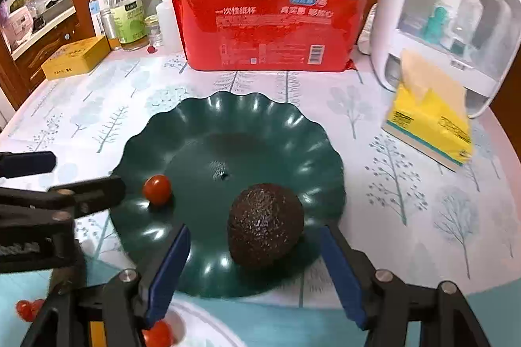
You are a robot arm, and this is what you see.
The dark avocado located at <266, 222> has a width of 5.9 cm.
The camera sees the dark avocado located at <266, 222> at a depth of 17.0 cm.
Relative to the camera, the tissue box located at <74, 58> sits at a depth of 38.8 cm.
